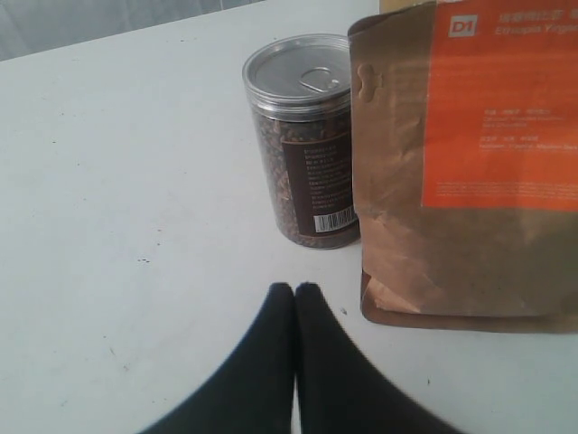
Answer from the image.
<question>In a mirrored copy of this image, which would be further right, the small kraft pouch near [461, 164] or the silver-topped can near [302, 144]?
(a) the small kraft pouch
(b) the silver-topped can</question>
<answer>b</answer>
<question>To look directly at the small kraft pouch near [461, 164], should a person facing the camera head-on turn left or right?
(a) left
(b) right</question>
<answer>a</answer>
